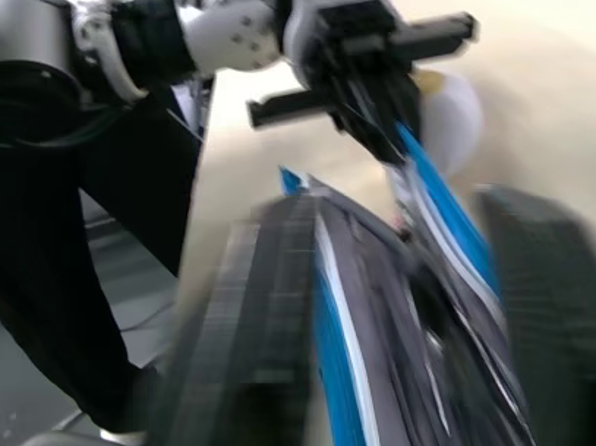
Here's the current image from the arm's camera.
- Tell me the distance from the viewpoint to the spot at <32, 117>.
- roughly 36.4 centimetres
- What's the distance from my viewpoint to the spot at <388, 139>?
- roughly 23.4 centimetres
- How far does the camera sit from the spot at <119, 88>?
- roughly 36.3 centimetres
- Say which is nearer to the lens: the spot at <8, 138> or the spot at <101, 370>.
- the spot at <8, 138>
- Please estimate how far the spot at <91, 72> lies from the spot at <119, 88>.
- roughly 1.8 centimetres
